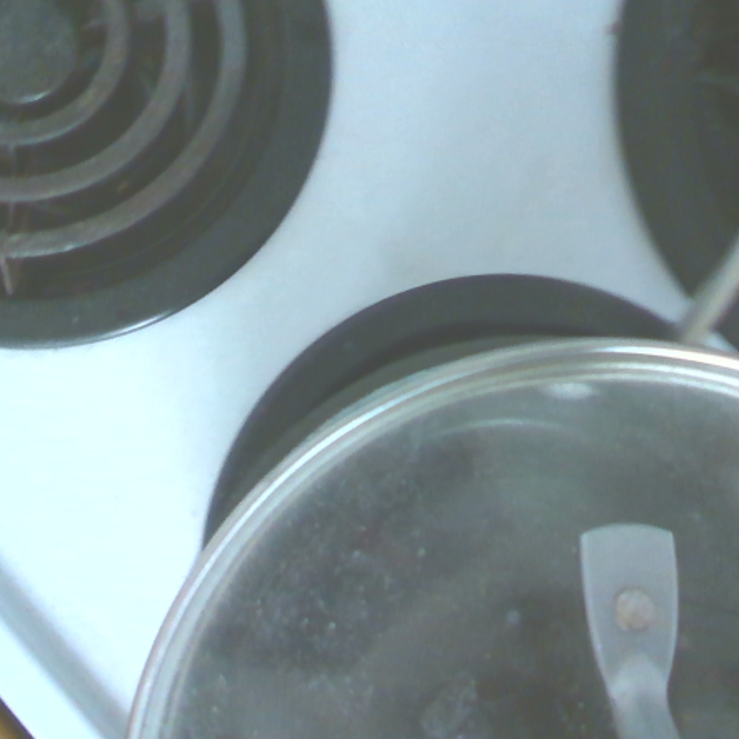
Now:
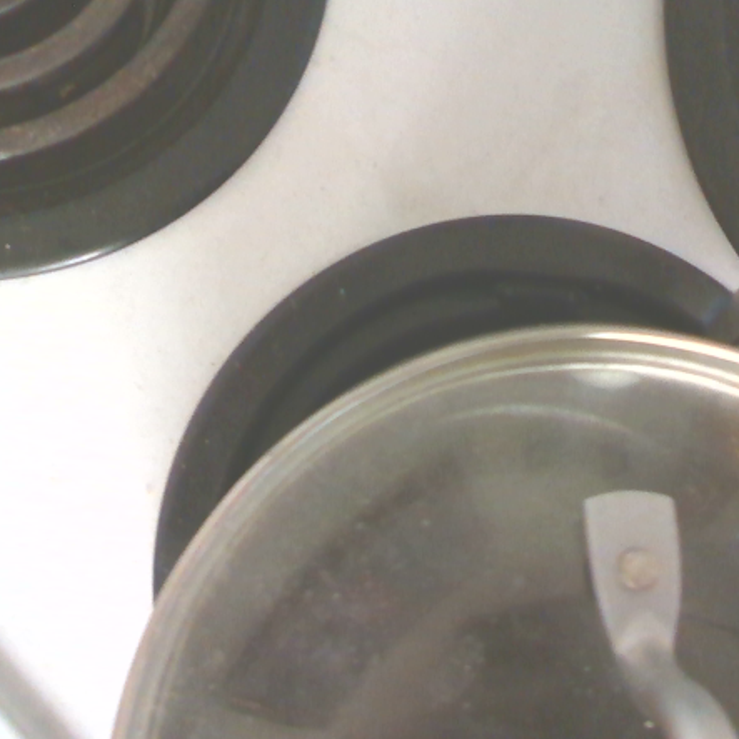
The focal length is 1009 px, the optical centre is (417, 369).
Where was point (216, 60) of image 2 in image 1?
[240, 160]
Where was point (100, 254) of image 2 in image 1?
[150, 322]
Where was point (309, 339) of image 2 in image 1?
[321, 386]
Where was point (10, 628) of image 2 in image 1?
[83, 634]
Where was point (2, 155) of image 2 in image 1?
[69, 247]
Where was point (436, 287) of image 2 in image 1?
[427, 338]
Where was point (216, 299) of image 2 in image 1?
[245, 355]
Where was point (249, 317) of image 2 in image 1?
[273, 370]
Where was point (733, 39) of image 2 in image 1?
[674, 118]
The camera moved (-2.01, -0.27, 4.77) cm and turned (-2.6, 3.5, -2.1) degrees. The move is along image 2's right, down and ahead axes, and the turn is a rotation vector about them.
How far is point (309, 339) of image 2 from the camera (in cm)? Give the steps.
Match in image 1: (321, 386)
Lens distortion: small
Without the rotation = (321, 386) rotated by (2.6, -3.5, 2.1) degrees = (259, 335)
Disparity in x = 259 - 309 = -50 px
Pixels from centre = 259 - 417 = -158 px
Depth = (focal length · move right - pixels from centre · move ahead) / disparity = (1009 · (-2.01) - (-158) · 4.77) / (-50) = (-2028.09 - (-753.66)) / (-50) = -1274.43 / (-50) = 25.5 cm
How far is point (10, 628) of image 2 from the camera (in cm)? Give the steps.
Match in image 1: (83, 634)
Lens distortion: small
Without the rotation = (83, 634) rotated by (2.6, -3.5, 2.1) degrees = (8, 577)
Disparity in y = 577 - 628 = -51 px
Pixels from centre = 577 - 369 = 208 px
Depth = (focal length · move down - pixels from centre · move ahead) / disparity = (1009 · (-0.27) - 208 · 4.77) / (-51) = (-272.43 - 992.16) / (-51) = -1264.59 / (-51) = 24.8 cm
